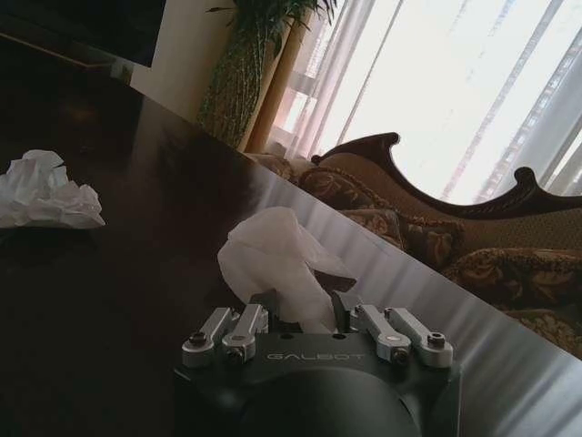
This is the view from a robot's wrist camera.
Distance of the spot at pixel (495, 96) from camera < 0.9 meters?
no

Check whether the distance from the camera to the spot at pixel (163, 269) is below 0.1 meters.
no

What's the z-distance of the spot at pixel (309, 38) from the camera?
2.5 meters

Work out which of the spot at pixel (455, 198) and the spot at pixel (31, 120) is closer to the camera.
the spot at pixel (31, 120)

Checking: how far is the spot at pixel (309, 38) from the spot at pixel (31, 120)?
2.5 meters

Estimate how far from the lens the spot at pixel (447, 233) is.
1.3 meters

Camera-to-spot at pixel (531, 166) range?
1.8 meters

